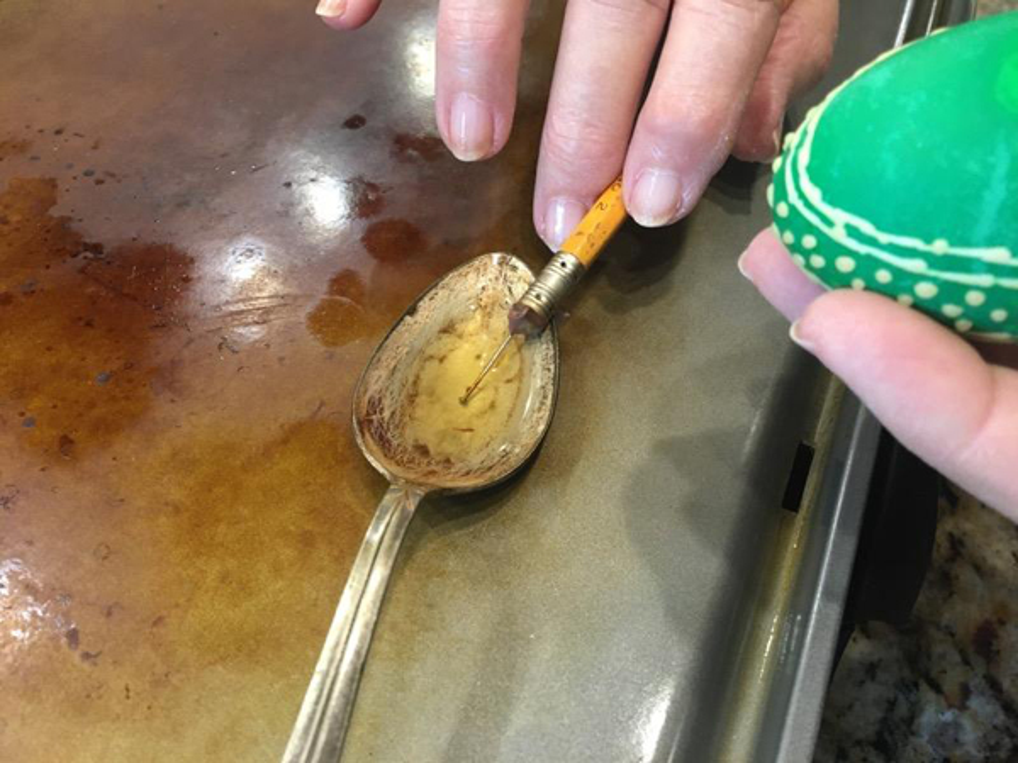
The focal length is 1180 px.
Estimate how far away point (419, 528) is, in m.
0.21
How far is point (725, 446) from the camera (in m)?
0.21
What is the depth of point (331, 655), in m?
0.19
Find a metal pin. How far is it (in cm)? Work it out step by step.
Pixel: (486, 372)
Opposite edges: (460, 404), (511, 334)
Apparent span = sqrt((511 - 460)^2 + (404 - 334)^2) = 87 px
Actual span: about 1.6 cm
Distance from the camera = focal length * actual span / apparent span = 1180 * 1.6 / 87 = 21.7 cm
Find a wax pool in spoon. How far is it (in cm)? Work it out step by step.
Pixel: (453, 380)
Opposite edges: (438, 458), (491, 312)
Apparent span = sqrt((491 - 438)^2 + (458 - 312)^2) = 155 px
Actual span: about 2.9 cm
Distance from the camera = focal length * actual span / apparent span = 1180 * 2.9 / 155 = 22.1 cm
